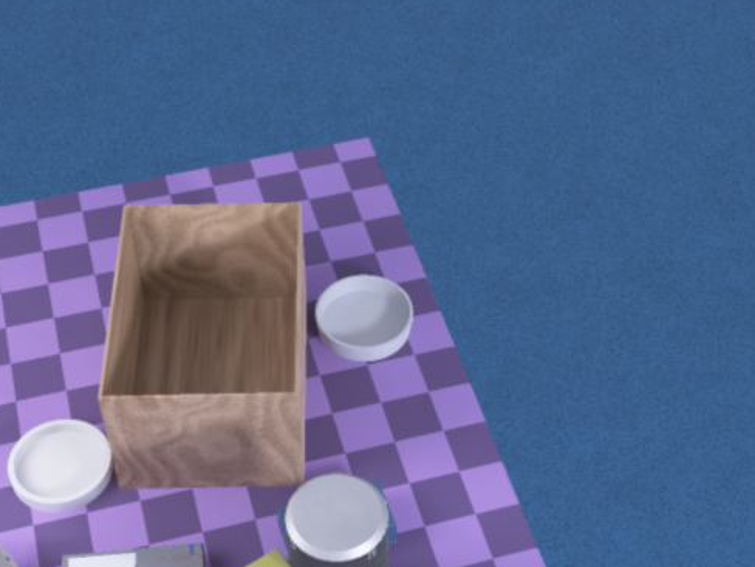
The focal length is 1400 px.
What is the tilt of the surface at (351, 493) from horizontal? 0°
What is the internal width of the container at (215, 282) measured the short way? 5 in
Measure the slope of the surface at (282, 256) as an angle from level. 90°
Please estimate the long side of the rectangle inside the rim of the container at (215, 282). 7 in
